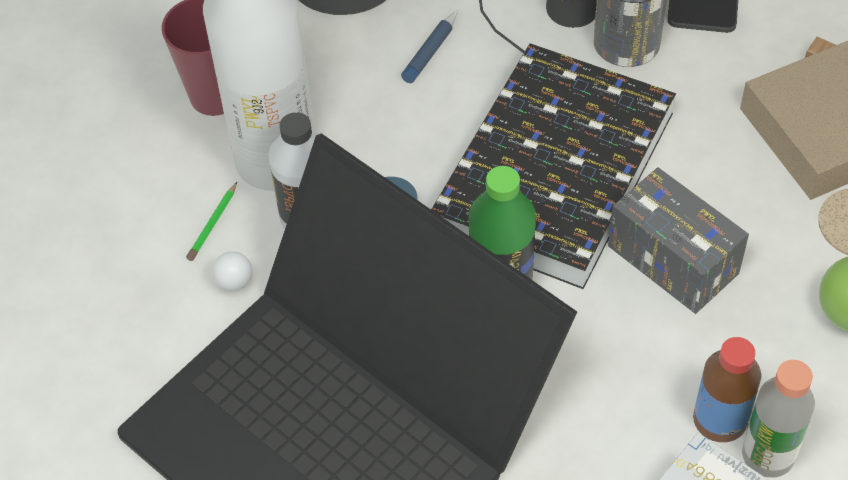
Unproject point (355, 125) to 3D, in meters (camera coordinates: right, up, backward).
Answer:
(-0.073, 0.123, -1.692)

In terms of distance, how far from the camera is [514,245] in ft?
4.755

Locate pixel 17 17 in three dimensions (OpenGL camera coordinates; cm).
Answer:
(-46.2, 25.3, -179.5)

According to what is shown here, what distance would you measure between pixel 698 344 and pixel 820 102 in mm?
302

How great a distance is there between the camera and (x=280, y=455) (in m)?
1.457

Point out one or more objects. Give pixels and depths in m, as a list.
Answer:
- marker (428,48): 1.729 m
- bottle (779,420): 1.360 m

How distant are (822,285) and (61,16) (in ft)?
2.929

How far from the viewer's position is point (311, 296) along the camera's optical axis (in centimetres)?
152.3

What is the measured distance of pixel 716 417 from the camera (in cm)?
143.1

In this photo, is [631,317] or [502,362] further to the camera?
[631,317]

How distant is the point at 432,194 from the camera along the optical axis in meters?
1.637

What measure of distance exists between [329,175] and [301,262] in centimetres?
10.0

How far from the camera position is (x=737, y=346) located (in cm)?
138.2

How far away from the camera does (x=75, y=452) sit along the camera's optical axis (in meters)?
1.479

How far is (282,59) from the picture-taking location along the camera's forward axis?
1491 millimetres

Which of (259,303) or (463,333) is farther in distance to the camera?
(259,303)

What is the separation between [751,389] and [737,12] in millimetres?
533
